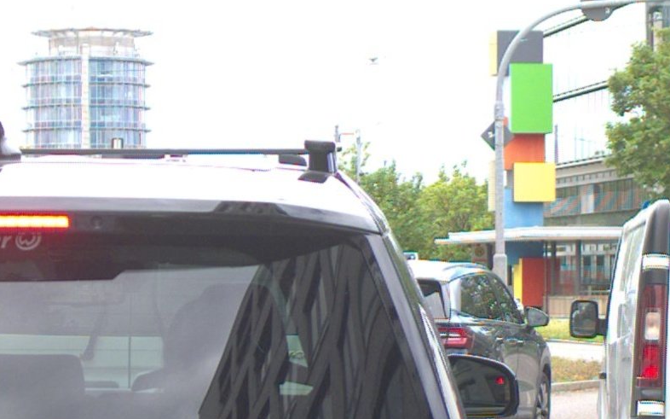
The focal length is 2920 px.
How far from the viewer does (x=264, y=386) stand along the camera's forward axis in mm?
4410

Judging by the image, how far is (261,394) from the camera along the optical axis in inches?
188

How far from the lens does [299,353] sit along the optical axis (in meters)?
4.32

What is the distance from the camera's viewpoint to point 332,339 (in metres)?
4.74

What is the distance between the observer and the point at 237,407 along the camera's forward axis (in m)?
4.39

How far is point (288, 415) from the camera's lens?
15.4 feet

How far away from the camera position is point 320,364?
434 cm

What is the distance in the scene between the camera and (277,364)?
4.31 m
